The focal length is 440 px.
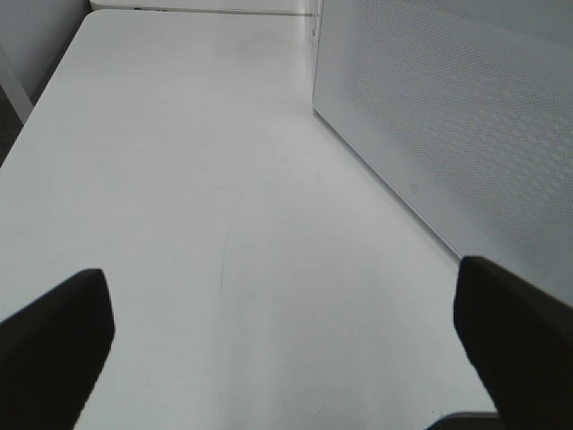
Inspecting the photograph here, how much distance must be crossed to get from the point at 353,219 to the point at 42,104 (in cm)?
39.2

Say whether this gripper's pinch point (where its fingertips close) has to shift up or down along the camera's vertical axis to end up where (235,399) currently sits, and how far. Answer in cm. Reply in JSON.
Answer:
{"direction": "down", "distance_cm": 11.3}

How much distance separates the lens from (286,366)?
33.1 centimetres

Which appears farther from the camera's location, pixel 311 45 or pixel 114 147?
pixel 311 45

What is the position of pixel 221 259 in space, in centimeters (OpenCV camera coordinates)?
(-5.6, 5.7, 39.3)

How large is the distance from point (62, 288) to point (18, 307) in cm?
30.8

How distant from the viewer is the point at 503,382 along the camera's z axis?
101 millimetres

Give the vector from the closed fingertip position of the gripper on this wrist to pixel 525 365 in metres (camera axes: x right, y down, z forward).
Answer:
(0.050, 0.004, -0.028)

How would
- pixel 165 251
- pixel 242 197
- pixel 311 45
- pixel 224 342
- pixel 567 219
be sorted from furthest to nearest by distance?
pixel 311 45 > pixel 242 197 > pixel 165 251 > pixel 224 342 > pixel 567 219

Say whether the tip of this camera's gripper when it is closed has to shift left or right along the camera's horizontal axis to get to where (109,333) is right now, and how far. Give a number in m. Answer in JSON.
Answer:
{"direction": "left", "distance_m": 0.047}

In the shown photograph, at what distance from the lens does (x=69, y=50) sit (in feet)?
1.988

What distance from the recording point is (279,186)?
451 mm

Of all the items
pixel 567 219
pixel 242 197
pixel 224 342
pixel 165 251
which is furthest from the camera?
pixel 242 197

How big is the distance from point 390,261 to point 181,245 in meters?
0.189

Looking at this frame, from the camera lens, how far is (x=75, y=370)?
0.336ft

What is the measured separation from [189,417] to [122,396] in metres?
0.051

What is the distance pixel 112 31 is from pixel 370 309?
0.534m

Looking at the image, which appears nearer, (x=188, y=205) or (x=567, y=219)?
(x=567, y=219)

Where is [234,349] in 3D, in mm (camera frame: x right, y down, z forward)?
(-39, 118, 339)

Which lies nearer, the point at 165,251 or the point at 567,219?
the point at 567,219

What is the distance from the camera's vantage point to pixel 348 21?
41.8 cm

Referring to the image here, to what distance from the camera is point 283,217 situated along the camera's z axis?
1.395 feet

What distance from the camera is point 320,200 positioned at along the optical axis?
441mm

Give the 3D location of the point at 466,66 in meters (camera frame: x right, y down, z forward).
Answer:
(0.128, -0.090, 0.313)

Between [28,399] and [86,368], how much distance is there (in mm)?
23

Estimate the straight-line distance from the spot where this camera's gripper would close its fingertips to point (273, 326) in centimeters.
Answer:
24.3

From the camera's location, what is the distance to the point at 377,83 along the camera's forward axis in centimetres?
41.1
